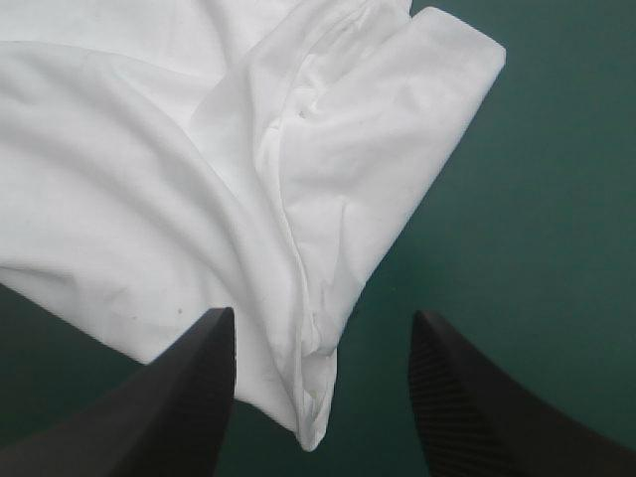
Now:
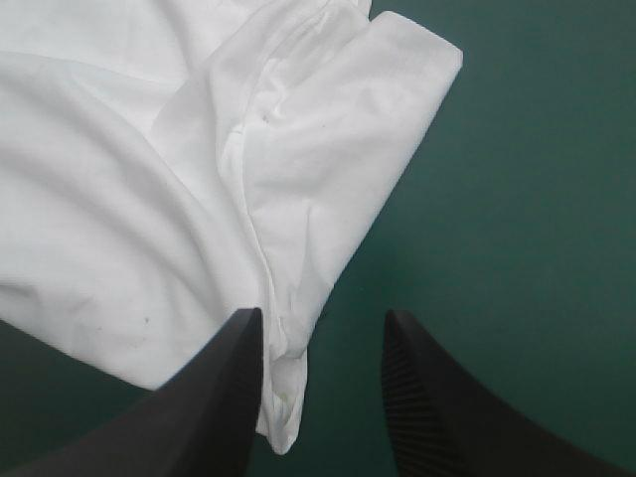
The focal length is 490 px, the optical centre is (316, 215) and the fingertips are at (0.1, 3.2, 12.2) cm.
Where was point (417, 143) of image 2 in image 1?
[456, 142]
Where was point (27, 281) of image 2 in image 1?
[64, 269]
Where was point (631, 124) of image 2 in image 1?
out of view
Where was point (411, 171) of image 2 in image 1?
[449, 170]
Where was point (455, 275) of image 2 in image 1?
[488, 277]
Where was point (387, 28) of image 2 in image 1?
[428, 24]
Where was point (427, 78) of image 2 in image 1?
[469, 76]
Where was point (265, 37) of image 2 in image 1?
[305, 32]
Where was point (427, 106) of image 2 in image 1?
[468, 105]
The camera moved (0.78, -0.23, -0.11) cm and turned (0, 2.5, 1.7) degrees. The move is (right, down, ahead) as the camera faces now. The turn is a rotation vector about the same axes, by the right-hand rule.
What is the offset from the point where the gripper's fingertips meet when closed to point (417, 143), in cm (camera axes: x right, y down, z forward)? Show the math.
In image 1: (456, 142)
Lens distortion: small
Corrected for the turn = (456, 142) rotated by (0, -2.5, -1.7) degrees = (431, 139)
Shift in x = 431 - 417 = 14 px
Pixels from centre = 431 - 316 = 115 px
Depth = (focal length * move right - pixels from centre * move ahead) / shift = (490 * 0.78 - 115 * (-0.11)) / 14 = (382.2 - (-12.65)) / 14 = 394.85 / 14 = 28.2 cm
Right of the camera = (x - centre x) * depth / focal length = (417 - 316) * 28.2 / 490 = 5.8 cm
Down from the camera = (y - centre y) * depth / focal length = (143 - 215) * 28.2 / 490 = -4.1 cm
Offset = (right, down, depth) - fingertips = (5.8, -4.1, 28.2) - (0.1, 3.2, 12.2) = (5.7, -7.3, 16.0) cm
Would closing now pinch that exact spot? no
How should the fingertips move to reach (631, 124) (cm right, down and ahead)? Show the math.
In image 1: out of view, so can't triangulate
Depth: about 28.4 cm
Right of the camera: about 18.0 cm
Down from the camera: about -5.2 cm
Offset = (right, down, depth) - fingertips = (18.0, -5.2, 28.4) - (0.1, 3.2, 12.2) = (17.9, -8.4, 16.2) cm
Would closing now pinch that exact spot? no
